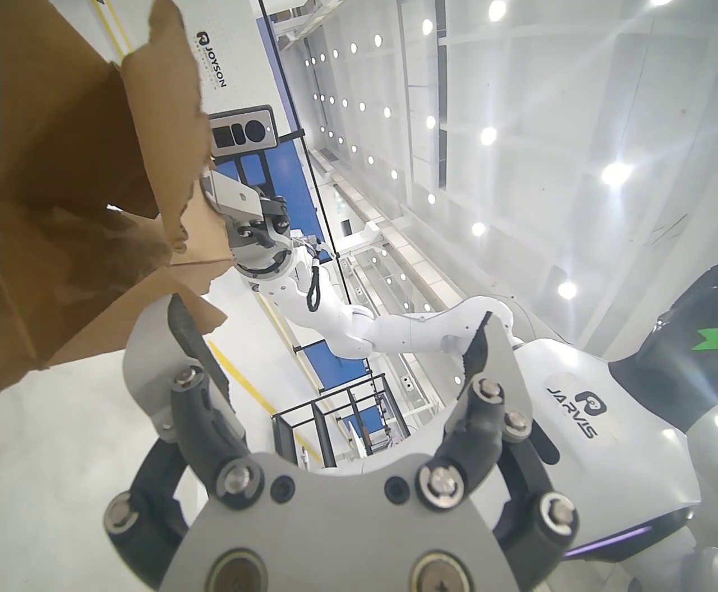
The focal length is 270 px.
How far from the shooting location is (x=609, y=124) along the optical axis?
8.847 feet

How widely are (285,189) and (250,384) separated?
2.027 metres

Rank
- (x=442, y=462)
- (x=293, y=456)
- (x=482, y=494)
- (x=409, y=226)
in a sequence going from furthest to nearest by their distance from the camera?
1. (x=409, y=226)
2. (x=293, y=456)
3. (x=482, y=494)
4. (x=442, y=462)

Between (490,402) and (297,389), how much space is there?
12.723ft

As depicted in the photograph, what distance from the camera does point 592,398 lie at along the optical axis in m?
0.321

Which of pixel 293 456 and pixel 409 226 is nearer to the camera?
pixel 293 456

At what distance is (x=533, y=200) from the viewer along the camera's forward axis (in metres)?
3.812

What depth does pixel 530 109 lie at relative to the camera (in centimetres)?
334.1

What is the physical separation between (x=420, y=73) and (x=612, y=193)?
143.98 inches

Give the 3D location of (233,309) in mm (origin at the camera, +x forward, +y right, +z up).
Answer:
(2456, -1004, -74)

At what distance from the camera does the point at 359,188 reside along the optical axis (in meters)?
7.554

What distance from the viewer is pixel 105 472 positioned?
0.229 metres

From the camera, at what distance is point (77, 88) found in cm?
9.6

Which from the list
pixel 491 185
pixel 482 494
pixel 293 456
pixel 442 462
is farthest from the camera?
pixel 491 185

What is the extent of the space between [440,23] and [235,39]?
3.650 meters

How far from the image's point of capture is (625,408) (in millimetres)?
308

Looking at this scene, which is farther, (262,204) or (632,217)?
(632,217)

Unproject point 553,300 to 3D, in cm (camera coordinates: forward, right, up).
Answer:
(409.7, 331.5, 1.4)

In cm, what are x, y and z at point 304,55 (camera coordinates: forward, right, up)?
(622.3, -93.9, 597.5)

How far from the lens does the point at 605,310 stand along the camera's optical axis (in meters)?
3.479

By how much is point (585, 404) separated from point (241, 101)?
2993 mm

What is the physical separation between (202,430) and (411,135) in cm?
649.1

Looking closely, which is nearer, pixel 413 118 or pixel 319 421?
pixel 319 421
